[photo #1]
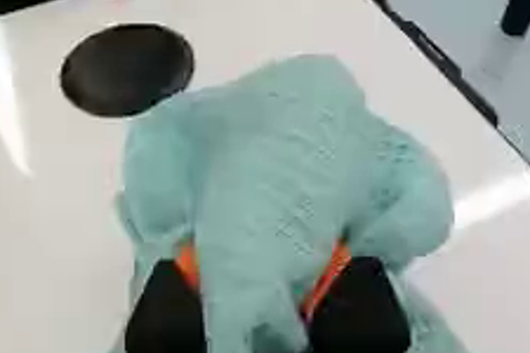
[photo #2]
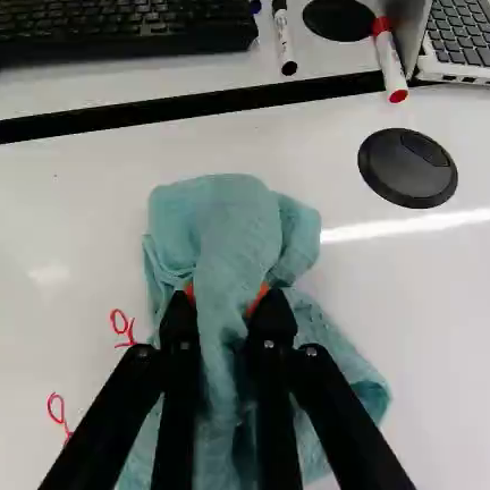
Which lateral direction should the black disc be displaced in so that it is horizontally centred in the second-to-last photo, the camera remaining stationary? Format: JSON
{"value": "right"}
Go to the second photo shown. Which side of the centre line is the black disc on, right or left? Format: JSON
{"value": "right"}
